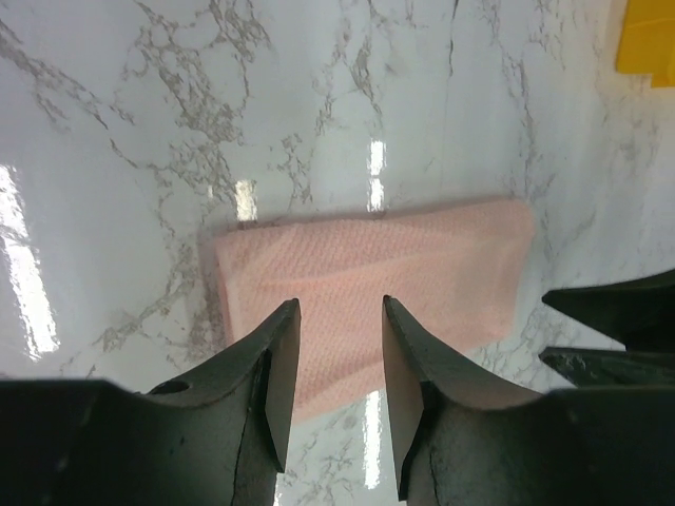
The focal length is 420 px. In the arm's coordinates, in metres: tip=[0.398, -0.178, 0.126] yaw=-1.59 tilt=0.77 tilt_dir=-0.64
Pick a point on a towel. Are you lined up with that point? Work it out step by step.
Towel: at (400, 268)
Spot straight below the gripper: (248, 242)
Offset right in the picture: about 0.108 m
Offset up in the picture: about -0.032 m
Picture right, in the arm's axes = (cos(yaw), sin(yaw)) = (cos(-1.59), sin(-1.59)) = (-0.019, -1.000)
Picture up, in the arm's axes = (-sin(yaw), cos(yaw)) = (1.000, -0.019)
Move = offset right * picture right + offset up * picture up = 0.108 * (-0.019, -1.000) + (-0.032) * (1.000, -0.019) = (-0.034, -0.107) m
New position = tip + move = (0.398, -0.178) + (-0.034, -0.107) = (0.364, -0.285) m
Distance to move = sqrt((-0.034)^2 + (-0.107)^2) = 0.112 m
Lined up (within 0.02 m)? 0.112 >= 0.02, so no
